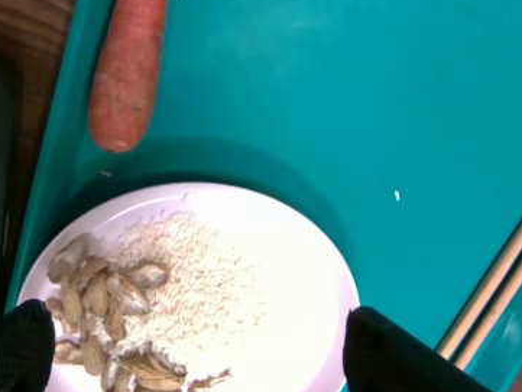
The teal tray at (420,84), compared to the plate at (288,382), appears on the right side in the image.
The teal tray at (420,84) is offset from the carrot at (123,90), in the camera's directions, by 145 millimeters right, 9 millimeters up and 37 millimeters forward.
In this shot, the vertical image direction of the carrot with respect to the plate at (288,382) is up.
